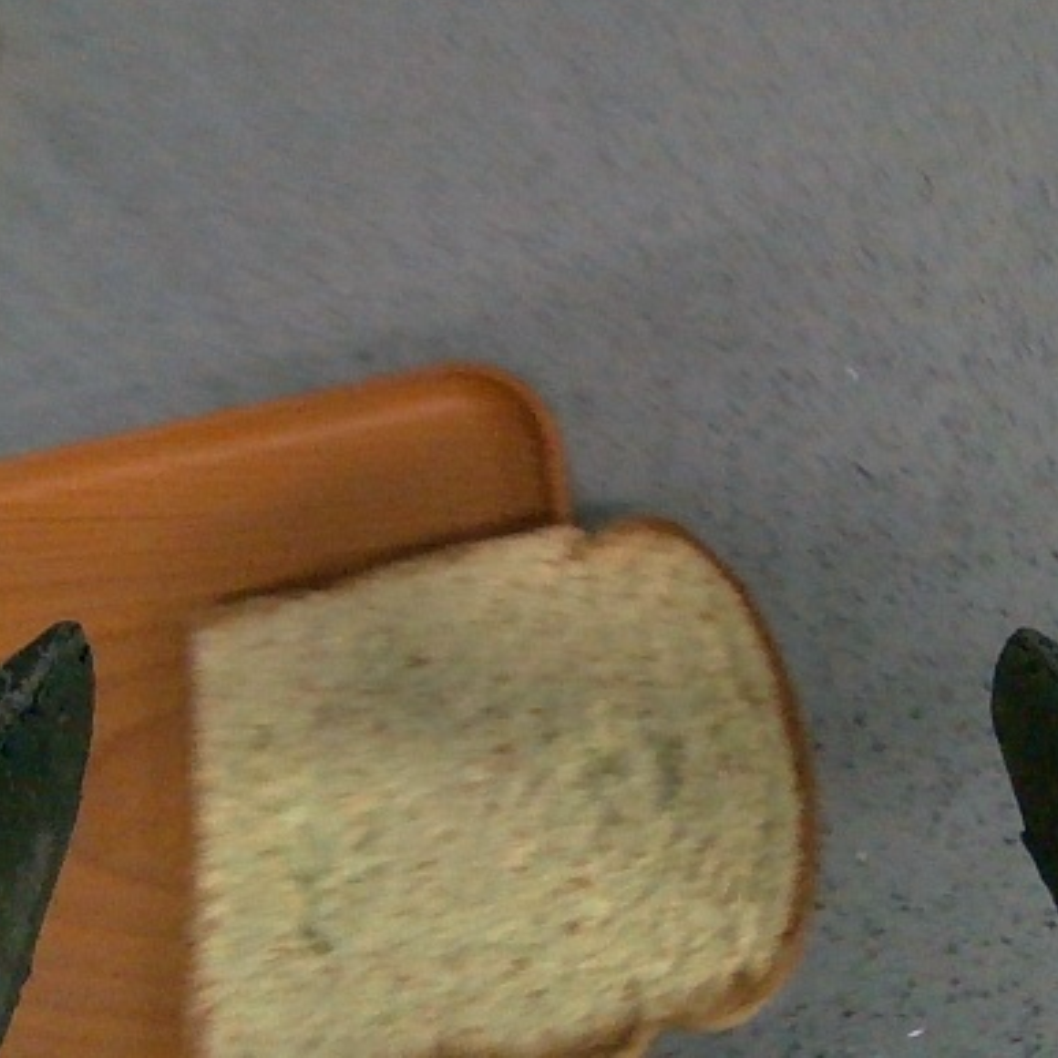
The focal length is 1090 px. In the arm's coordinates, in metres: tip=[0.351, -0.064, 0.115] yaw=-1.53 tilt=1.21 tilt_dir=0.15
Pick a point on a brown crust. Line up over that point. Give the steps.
Brown crust: pixel (712, 1015)
Spot straight below the gripper: (703, 977)
Offset right in the picture: about 0.001 m
Offset up in the picture: about -0.006 m
Picture right, in the arm's axes = (cos(yaw), sin(yaw)) = (cos(-1.53), sin(-1.53)) = (0.041, -0.999)
Picture up, in the arm's axes = (-sin(yaw), cos(yaw)) = (0.999, 0.041)
Move = offset right * picture right + offset up * picture up = 0.001 * (0.041, -0.999) + (-0.006) * (0.999, 0.041) = (-0.006, -0.001) m
Goal = tip + move = (0.351, -0.064) + (-0.006, -0.001) = (0.345, -0.065) m
Length of the move = sqrt((-0.006)^2 + (-0.001)^2) = 0.006 m
Lined up before the move (within 0.02 m)? 0.006 < 0.02, so yes
